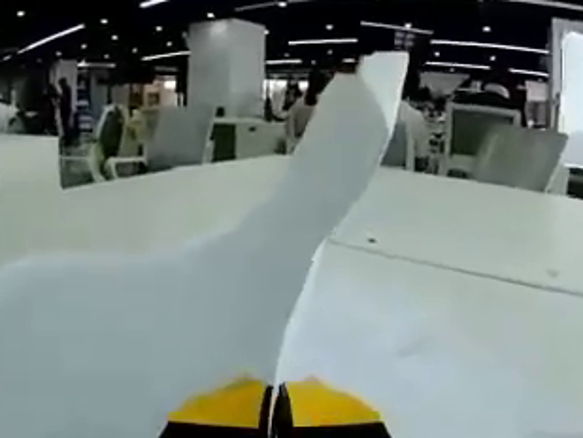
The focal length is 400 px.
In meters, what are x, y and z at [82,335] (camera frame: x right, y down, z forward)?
(-0.131, 0.074, 0.218)

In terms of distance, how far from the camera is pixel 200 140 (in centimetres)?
239.7

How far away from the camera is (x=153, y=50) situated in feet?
15.97

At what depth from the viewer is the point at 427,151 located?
225.3 cm

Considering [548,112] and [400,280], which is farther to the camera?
[548,112]

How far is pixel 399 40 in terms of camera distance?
2.72 meters

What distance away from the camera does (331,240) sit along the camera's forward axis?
16.88 inches

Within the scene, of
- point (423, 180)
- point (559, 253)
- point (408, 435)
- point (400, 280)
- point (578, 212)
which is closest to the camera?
point (408, 435)

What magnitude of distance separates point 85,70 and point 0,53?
1.52m

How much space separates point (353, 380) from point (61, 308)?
0.20 m

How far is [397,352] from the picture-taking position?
0.23m

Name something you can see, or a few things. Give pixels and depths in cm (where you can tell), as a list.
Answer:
- desk [576, 314]: 26.0 cm
- sheet [236, 276]

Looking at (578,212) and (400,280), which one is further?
(578,212)

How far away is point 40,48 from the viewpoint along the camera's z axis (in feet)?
14.11

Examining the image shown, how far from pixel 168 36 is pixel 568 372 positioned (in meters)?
5.73

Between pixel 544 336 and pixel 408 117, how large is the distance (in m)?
2.13

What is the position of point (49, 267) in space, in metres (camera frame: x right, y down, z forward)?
(-0.215, 0.045, 0.306)

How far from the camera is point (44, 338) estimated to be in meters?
0.21
